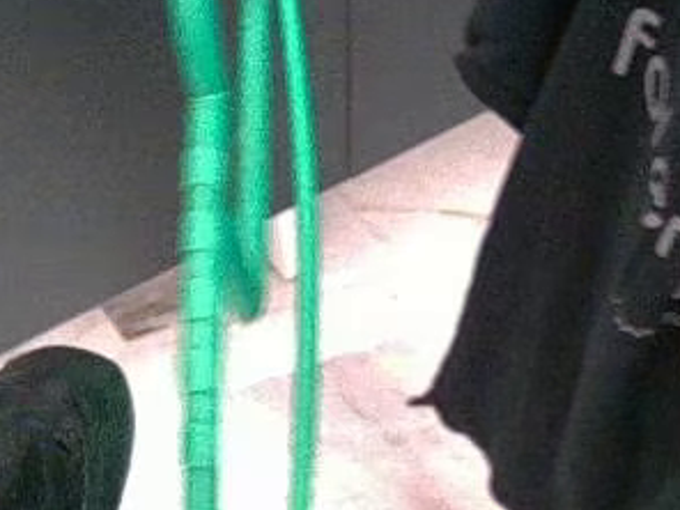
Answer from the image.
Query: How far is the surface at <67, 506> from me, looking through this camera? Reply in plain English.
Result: It's 7.6 cm away.
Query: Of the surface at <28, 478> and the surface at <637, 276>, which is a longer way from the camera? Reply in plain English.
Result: The surface at <637, 276> is farther.
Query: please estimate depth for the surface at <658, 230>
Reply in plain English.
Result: That's 34.3 cm.
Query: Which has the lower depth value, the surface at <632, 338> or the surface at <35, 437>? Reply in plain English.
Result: Going with the surface at <35, 437>.
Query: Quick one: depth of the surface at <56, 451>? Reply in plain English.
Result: Looks like 7.6 cm.
